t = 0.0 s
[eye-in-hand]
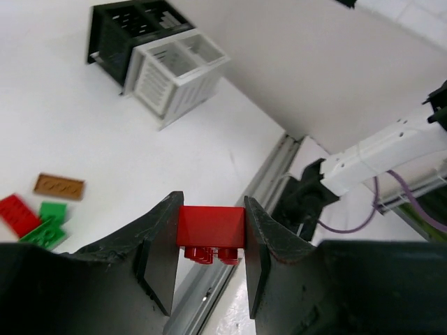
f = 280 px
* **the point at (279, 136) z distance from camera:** 0.765 metres
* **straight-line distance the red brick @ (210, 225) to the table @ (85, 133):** 0.444 metres
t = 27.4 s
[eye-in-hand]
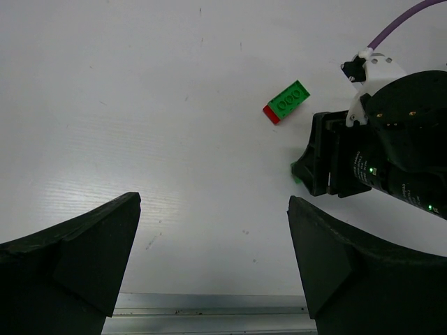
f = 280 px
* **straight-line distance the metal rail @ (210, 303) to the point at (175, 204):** 0.137 metres
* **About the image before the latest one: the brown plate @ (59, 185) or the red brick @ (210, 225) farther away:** The brown plate
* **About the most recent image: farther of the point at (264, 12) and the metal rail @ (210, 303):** The point at (264, 12)
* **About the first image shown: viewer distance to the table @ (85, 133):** 0.491 metres
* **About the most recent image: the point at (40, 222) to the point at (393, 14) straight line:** 0.704 metres
